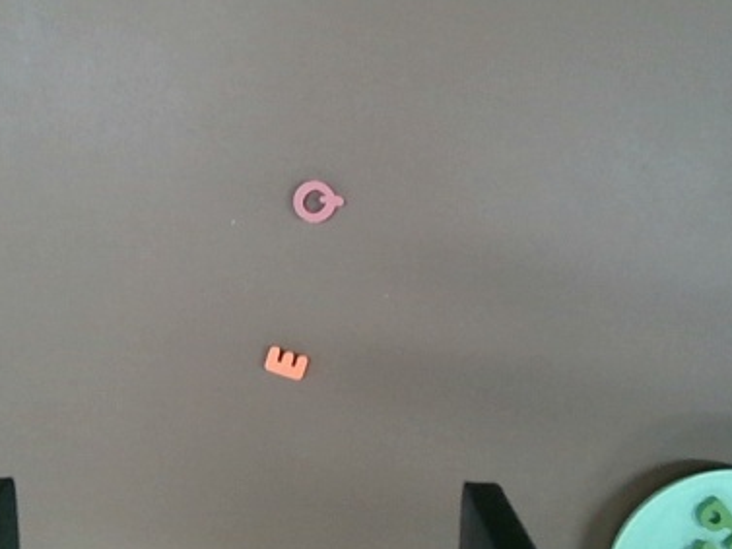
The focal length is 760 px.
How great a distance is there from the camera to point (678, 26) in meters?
0.607

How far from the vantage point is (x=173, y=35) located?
1.850ft

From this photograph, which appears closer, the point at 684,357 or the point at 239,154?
the point at 239,154

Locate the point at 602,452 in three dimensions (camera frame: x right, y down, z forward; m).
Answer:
(0.195, 0.148, 0.656)

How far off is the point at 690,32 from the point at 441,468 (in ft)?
1.320

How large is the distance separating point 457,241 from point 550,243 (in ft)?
0.248

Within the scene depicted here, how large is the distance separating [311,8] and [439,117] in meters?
0.131

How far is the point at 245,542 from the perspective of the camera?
63.4 cm

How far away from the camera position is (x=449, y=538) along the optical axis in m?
0.653

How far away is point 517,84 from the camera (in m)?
0.600

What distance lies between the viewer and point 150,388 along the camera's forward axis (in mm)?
605

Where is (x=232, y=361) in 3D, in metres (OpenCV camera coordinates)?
(-0.110, 0.071, 0.609)

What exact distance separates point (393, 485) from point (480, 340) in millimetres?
142

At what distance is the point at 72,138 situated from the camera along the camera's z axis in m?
0.567

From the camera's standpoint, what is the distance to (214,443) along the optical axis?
0.618 metres

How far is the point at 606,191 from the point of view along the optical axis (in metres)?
0.622

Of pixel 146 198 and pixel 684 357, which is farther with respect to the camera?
pixel 684 357

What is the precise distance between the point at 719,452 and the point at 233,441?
1.330 feet

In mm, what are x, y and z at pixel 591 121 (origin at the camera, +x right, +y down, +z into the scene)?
(177, -122, 612)

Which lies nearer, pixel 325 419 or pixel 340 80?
pixel 340 80

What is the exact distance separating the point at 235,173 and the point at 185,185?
41 mm
